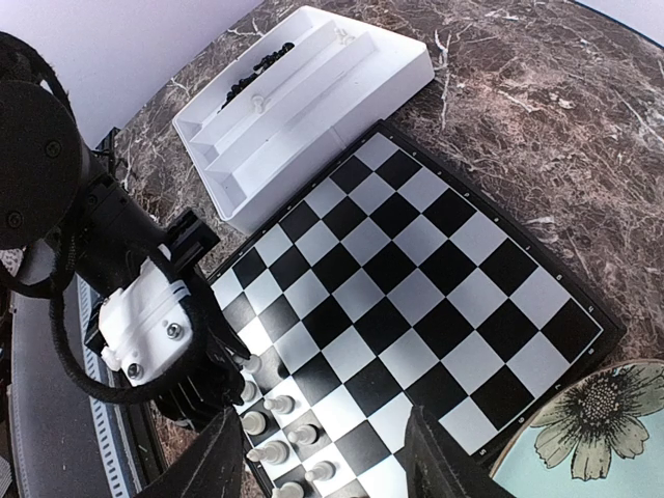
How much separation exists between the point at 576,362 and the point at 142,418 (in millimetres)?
417

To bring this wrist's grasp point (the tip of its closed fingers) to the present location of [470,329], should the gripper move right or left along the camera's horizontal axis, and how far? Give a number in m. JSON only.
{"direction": "right", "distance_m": 0.099}

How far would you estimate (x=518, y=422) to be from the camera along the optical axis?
0.183m

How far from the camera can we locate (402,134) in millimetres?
310

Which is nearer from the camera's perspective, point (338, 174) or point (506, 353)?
point (506, 353)

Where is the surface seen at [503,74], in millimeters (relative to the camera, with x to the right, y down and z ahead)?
(186, -181, 303)

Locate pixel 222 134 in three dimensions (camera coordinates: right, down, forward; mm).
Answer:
(-136, -158, 456)

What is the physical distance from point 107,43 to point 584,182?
845mm

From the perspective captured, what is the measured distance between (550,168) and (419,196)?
117 millimetres

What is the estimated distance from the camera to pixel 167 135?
0.554m

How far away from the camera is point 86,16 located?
1.663ft

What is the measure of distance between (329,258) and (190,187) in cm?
26.2

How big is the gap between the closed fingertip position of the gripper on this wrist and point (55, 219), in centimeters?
10.8

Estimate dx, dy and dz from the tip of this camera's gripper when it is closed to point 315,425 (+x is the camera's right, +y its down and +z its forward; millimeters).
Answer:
(-5, 78, 147)

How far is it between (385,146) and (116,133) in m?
0.698

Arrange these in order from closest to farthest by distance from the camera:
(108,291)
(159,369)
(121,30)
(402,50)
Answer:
(159,369), (108,291), (402,50), (121,30)

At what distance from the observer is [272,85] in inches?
17.49

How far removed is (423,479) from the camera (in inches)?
3.07

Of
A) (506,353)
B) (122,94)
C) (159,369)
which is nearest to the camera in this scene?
(159,369)

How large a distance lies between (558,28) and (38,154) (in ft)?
1.548

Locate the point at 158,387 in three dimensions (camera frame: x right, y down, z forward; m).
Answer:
(-0.062, 0.052, 0.117)

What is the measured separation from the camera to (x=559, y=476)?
160 millimetres

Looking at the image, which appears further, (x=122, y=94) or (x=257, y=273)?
(x=122, y=94)

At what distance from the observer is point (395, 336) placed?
9.54 inches

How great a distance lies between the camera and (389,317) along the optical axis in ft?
0.821

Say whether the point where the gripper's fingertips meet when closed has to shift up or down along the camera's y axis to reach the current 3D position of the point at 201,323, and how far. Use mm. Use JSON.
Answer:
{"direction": "up", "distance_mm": 23}

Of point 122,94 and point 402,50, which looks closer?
point 402,50
